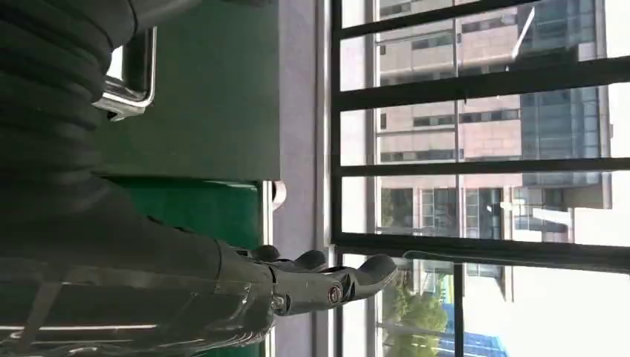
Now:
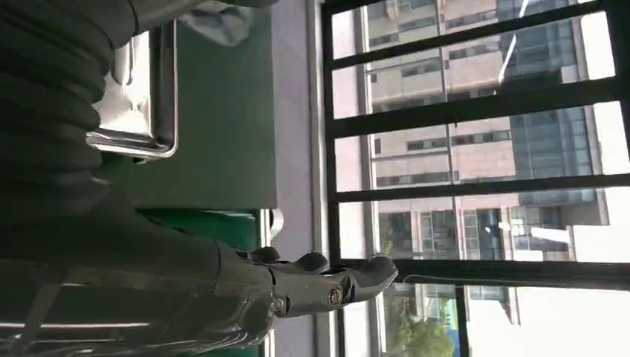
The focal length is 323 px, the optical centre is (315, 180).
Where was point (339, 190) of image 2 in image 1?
[342, 164]
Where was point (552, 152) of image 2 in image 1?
[561, 133]
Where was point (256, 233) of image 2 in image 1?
[258, 206]
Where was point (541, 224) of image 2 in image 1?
[542, 206]
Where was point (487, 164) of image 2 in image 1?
[494, 143]
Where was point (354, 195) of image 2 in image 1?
[358, 170]
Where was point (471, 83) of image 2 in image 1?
[483, 58]
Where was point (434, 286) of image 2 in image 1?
[432, 262]
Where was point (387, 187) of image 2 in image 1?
[391, 163]
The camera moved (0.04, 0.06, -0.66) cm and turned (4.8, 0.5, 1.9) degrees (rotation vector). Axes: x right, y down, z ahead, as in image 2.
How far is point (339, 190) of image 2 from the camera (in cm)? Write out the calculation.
Same point in image 1: (342, 164)
Lens distortion: small
Corrected for the turn = (342, 164) rotated by (-4.8, -0.5, -1.9) degrees = (339, 190)
Parallax in x = 339 - 339 = 0 px, too small to triangulate
Depth by eye ~ 254.7 cm
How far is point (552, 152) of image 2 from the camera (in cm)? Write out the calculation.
Same point in image 1: (561, 133)
Lens distortion: small
Corrected for the turn = (561, 133) rotated by (-4.8, -0.5, -1.9) degrees = (553, 153)
Parallax in x = 553 - 552 = 1 px, too small to triangulate
Depth by eye ~ 205.0 cm
